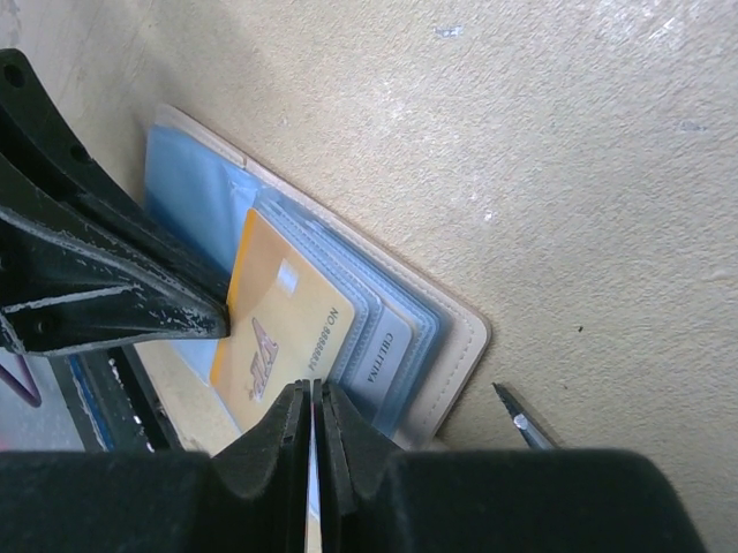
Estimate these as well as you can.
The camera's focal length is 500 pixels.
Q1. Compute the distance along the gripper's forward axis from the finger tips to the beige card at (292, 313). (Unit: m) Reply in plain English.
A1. Along the gripper's pointing direction, the beige card at (292, 313) lies ahead of the fingertips by 0.018 m.

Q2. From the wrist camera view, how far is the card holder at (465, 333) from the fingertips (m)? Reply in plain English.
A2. The separation between the fingertips and the card holder at (465, 333) measures 0.046 m.

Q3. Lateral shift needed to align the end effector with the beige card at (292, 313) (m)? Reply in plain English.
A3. The side offset from the fingertips to the beige card at (292, 313) works out to 0.007 m to the left.

